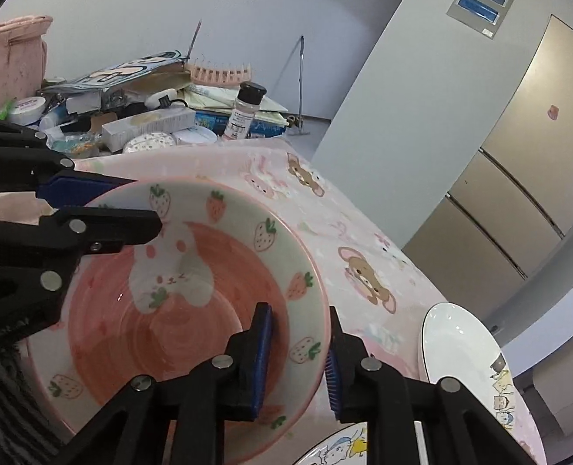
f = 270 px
The direct distance between the pink bowl near (x=189, y=314) and the white black-rimmed dish near (x=459, y=353) works out to 332 millimeters.
The photo places the pink bowl near (x=189, y=314) at a depth of 142 millimeters.
In the depth comparison of the surface at (x=429, y=304) and the surface at (x=296, y=364), the closer one is the surface at (x=296, y=364).
From the camera's viewpoint, the closer of the surface at (x=317, y=340) and the white black-rimmed dish near (x=459, y=353) is the surface at (x=317, y=340).
Of the surface at (x=459, y=167) and the surface at (x=374, y=154), the shallower in depth is the surface at (x=459, y=167).
The Euclidean distance from the surface at (x=317, y=340) to the surface at (x=459, y=167) measures 1639 millimeters.
The direct distance between the surface at (x=82, y=237) and the surface at (x=284, y=80) works out to 3209 millimeters.
The distance between the lens and the surface at (x=82, y=237) is 77 millimeters.
